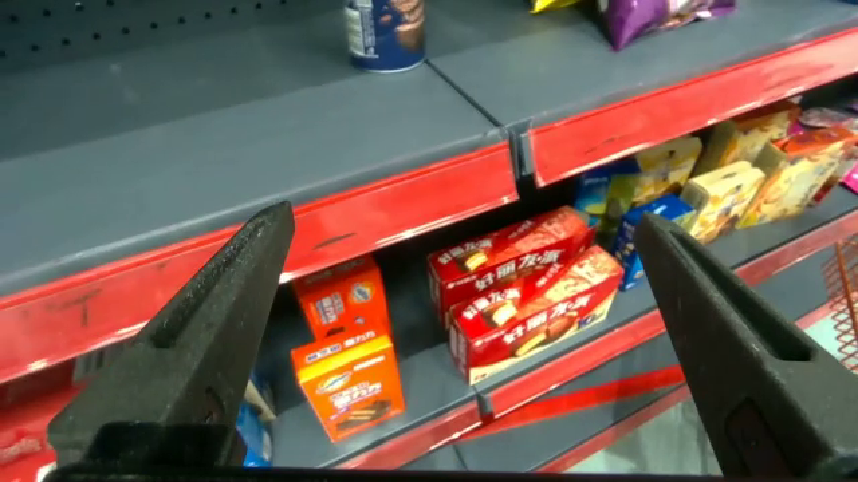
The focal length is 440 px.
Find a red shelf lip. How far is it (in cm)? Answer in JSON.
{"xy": [626, 126], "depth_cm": 32.5}
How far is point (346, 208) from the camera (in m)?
0.265
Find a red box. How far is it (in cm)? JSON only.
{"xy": [538, 309], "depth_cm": 55.4}
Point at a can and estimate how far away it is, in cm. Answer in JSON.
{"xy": [382, 20], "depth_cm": 32.7}
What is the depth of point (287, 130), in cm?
30.8
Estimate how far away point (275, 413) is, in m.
0.586
